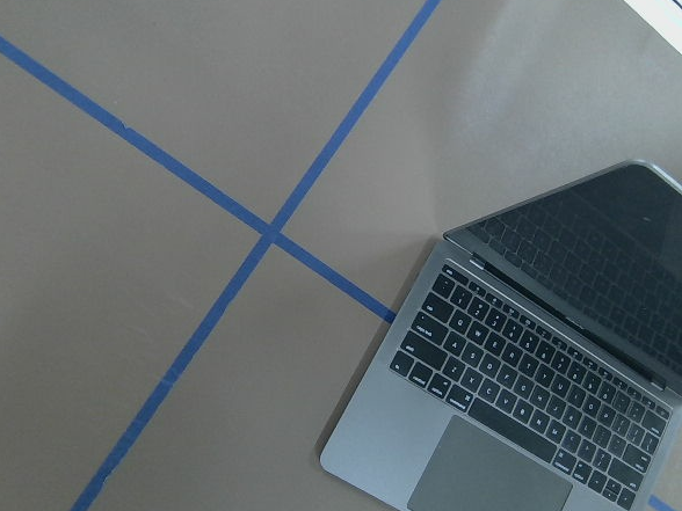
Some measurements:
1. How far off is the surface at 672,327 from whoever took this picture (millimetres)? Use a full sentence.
In this image, the depth of the surface at 672,327 is roughly 393 millimetres.
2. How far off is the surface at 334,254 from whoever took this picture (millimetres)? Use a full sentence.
In this image, the depth of the surface at 334,254 is roughly 444 millimetres.
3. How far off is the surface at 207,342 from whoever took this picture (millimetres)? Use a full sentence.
In this image, the depth of the surface at 207,342 is roughly 415 millimetres.
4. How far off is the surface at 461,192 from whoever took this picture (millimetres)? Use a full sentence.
In this image, the depth of the surface at 461,192 is roughly 475 millimetres.
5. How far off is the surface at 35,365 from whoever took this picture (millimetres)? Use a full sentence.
In this image, the depth of the surface at 35,365 is roughly 385 millimetres.
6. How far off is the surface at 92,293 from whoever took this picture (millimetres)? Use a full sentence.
In this image, the depth of the surface at 92,293 is roughly 397 millimetres.
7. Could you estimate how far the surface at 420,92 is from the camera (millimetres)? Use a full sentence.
From where the picture was taken, the surface at 420,92 is about 471 millimetres away.
